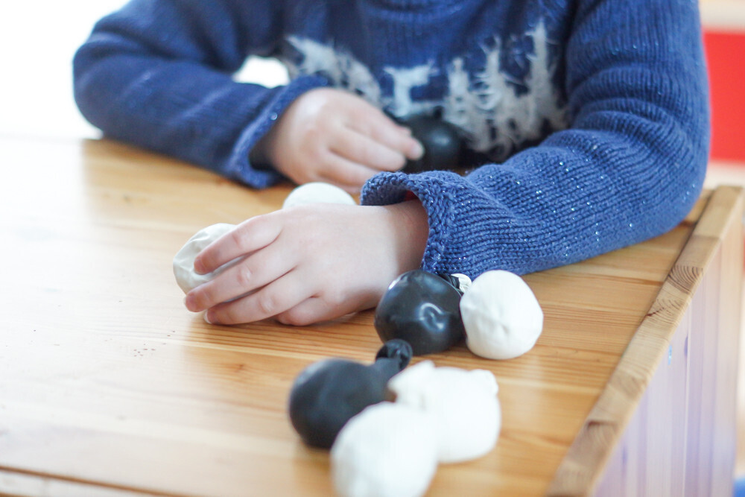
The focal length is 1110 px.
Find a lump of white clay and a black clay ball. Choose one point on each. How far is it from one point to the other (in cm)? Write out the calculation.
Lump of white clay: at (454, 407), depth ≈ 46.3 cm
Black clay ball: at (341, 392), depth ≈ 46.9 cm
Gap in the image plane ≈ 4.7 cm
Depth gap = 46.9 − 46.3 = 0.6 cm
Total distance = √(gap in the image plane² + depth gap²) = √(4.7² + 0.6²) = 4.7 cm
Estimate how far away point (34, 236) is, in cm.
67.0
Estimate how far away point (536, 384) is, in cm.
51.0
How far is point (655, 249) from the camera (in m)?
0.654
